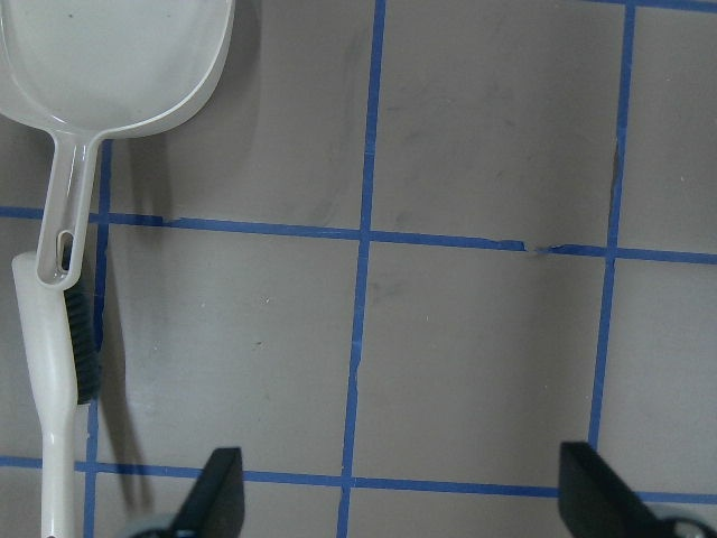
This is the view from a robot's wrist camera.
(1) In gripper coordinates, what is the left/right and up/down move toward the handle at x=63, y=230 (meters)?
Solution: The gripper should go 0.248 m to the left and 0.063 m up.
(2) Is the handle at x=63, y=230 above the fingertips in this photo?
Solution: Yes.
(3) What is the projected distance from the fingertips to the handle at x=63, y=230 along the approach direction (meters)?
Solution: About 0.253 m, forward only.
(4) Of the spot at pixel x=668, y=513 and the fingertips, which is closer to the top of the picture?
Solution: The fingertips are nearer the top of the picture than the spot at pixel x=668, y=513.
